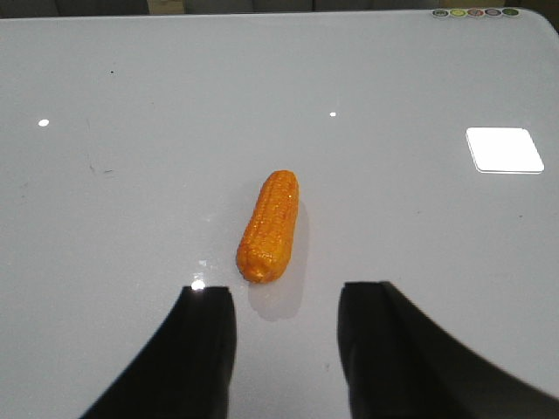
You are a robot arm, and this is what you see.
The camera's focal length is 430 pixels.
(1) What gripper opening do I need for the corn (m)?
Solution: 0.041
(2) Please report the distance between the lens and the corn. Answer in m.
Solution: 0.368
